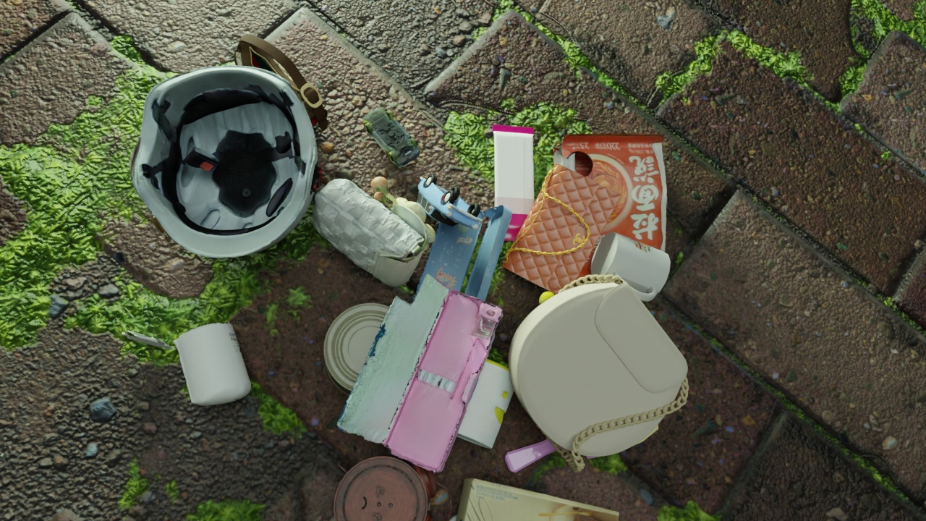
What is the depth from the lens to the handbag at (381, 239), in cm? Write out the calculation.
Edge pixels: (317, 191), (420, 259)
Real span parallel to the image plane ≈ 17.7 cm
Span in pixels = √((420 - 317)² + (259 - 191)²) = 123 px
Focal length ≈ 660 px
Distance = focal length · real span / span in pixels = 660 · 17.7 / 123 = 95.0 cm
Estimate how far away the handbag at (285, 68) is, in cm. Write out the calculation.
Edge pixels: (239, 41), (327, 113)
Real span parallel to the image plane ≈ 16.7 cm
Span in pixels = √((327 - 239)² + (113 - 41)²) = 114 px
Distance = focal length · real span / span in pixels = 660 · 16.7 / 114 = 96.7 cm
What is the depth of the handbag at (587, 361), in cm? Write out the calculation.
Edge pixels: (580, 277), (580, 470)
Real span parallel to the image plane ≈ 25.3 cm
Span in pixels = 470 - 277 = 193 px
Distance = focal length · real span / span in pixels = 660 · 25.3 / 193 = 86.5 cm
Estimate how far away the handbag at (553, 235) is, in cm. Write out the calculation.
Edge pixels: (589, 178), (535, 285)
Real span parallel to the image plane ≈ 17.8 cm
Span in pixels = √((589 - 535)² + (285 - 178)²) = 120 px
Distance = focal length · real span / span in pixels = 660 · 17.8 / 120 = 97.9 cm
